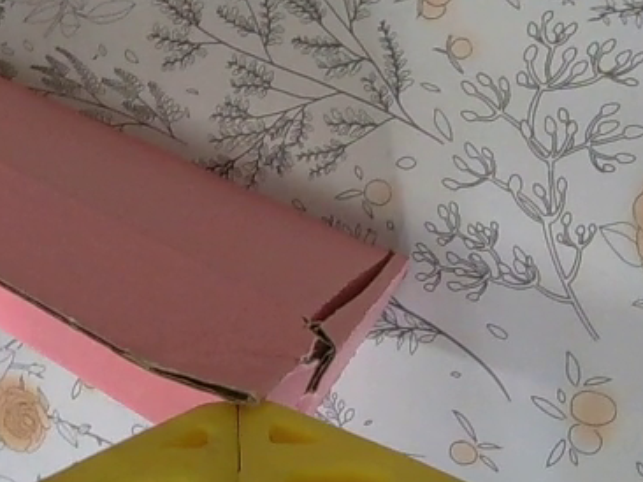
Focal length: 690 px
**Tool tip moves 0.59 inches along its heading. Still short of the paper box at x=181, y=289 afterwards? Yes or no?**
yes

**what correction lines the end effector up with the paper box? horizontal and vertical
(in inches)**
left: 0.4 inches, up: 0.1 inches

